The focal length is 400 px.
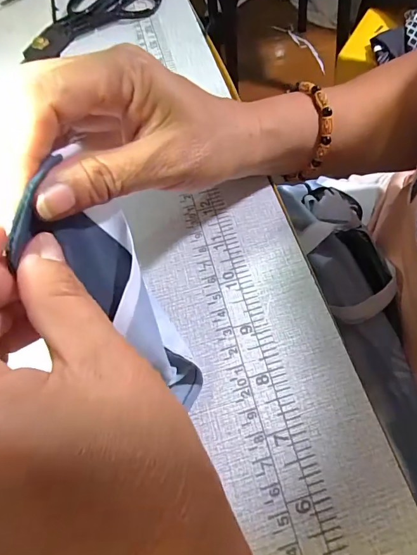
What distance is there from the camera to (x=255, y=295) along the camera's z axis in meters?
0.211

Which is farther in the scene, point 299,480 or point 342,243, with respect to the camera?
point 342,243

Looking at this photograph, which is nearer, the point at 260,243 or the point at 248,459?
the point at 248,459

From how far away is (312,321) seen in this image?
0.201 m

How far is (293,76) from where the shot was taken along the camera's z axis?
4.547 ft

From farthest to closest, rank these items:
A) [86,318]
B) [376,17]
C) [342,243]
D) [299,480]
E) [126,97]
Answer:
[376,17], [342,243], [299,480], [126,97], [86,318]

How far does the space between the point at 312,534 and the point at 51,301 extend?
0.437ft

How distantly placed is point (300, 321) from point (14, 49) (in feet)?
1.082

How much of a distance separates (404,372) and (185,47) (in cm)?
30.4

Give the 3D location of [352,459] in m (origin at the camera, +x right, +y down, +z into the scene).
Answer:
(0.062, 0.076, 0.172)

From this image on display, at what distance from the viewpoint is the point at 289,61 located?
136.5 cm

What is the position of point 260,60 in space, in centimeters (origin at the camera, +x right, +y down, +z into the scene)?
(21.4, -89.1, 152.3)

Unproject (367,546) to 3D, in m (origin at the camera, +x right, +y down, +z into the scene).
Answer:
(0.062, 0.102, 0.160)

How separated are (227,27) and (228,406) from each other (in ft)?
5.508

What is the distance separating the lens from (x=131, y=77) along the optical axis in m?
0.148

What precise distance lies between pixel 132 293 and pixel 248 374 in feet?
0.231

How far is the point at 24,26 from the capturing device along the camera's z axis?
346mm

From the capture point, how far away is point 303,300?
20.7 centimetres

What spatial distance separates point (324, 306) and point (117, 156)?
124 millimetres

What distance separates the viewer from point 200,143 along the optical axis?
0.551ft

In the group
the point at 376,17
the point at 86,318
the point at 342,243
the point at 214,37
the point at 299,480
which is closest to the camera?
the point at 86,318

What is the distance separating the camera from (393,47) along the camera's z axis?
2.168ft

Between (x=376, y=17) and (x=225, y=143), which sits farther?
(x=376, y=17)
